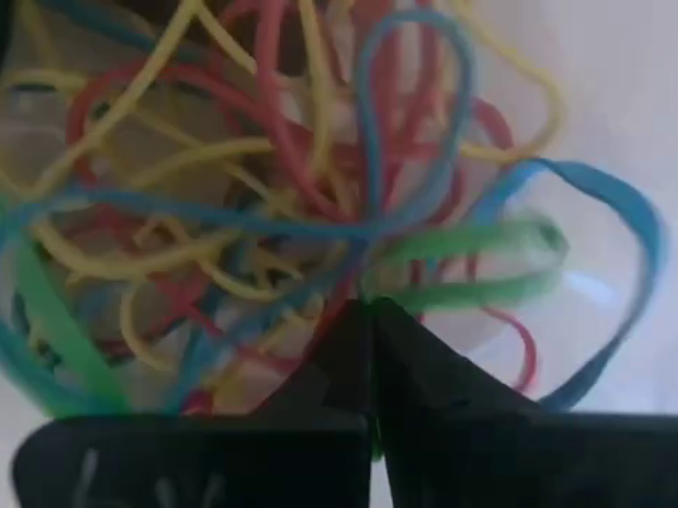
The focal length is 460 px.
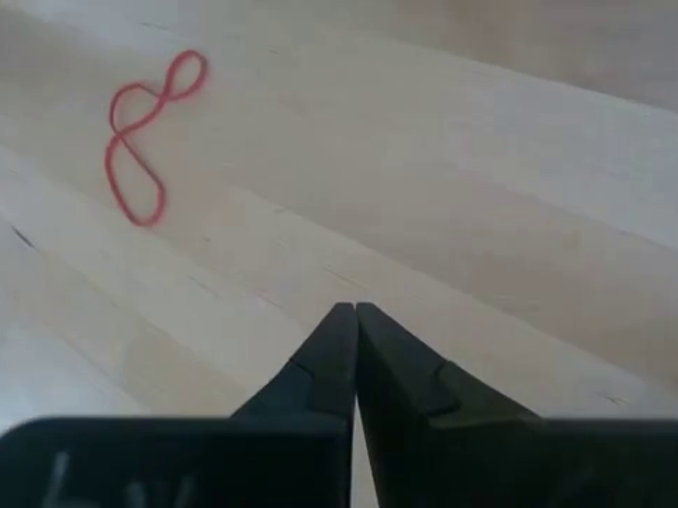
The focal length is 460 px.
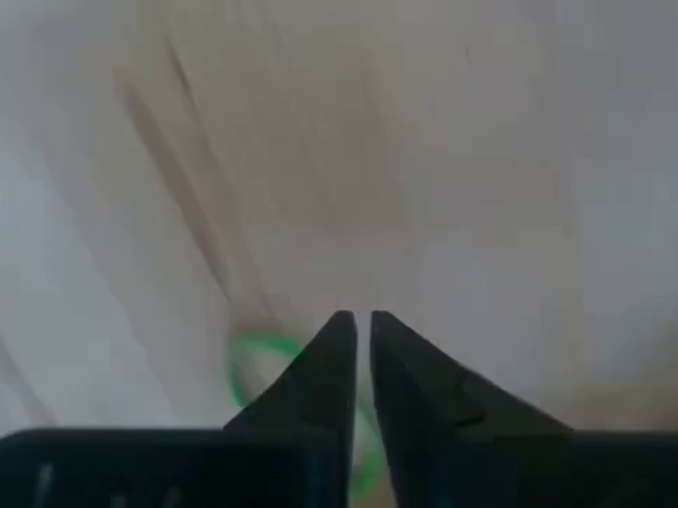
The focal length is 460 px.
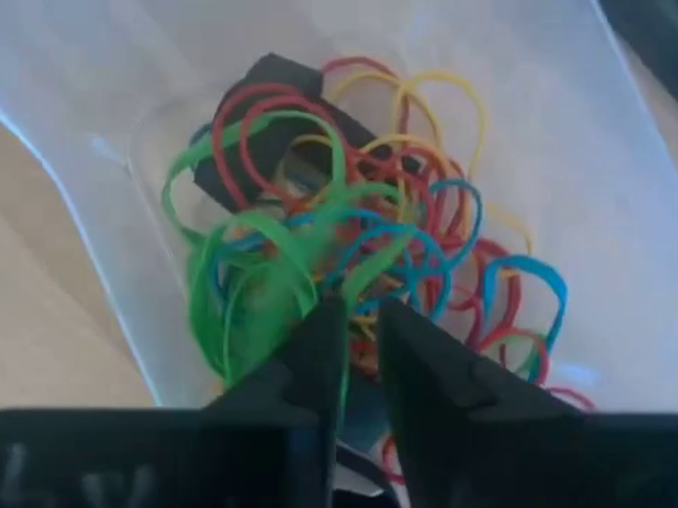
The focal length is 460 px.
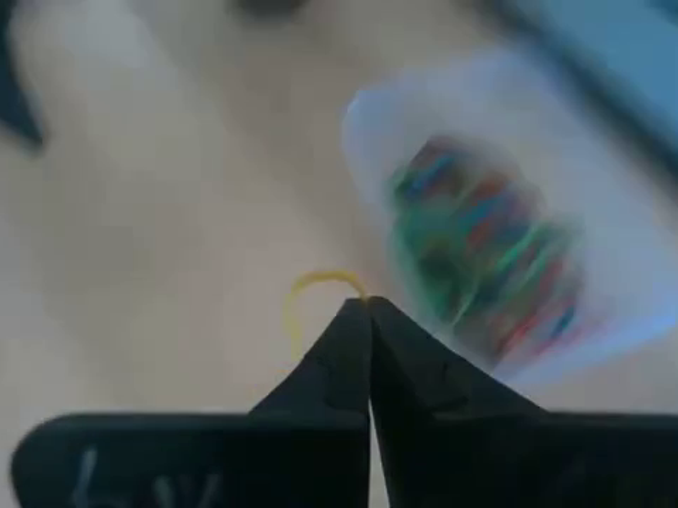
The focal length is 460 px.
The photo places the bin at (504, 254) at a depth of 30.5 cm.
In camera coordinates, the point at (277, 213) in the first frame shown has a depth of 10.0 cm.
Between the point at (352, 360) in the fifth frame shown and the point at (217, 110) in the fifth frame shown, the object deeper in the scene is the point at (217, 110) in the fifth frame shown.
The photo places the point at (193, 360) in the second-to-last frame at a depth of 16.8 cm.
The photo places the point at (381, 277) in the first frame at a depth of 11.2 cm.
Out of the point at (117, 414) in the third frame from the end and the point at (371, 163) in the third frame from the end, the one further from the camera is the point at (117, 414) in the third frame from the end.
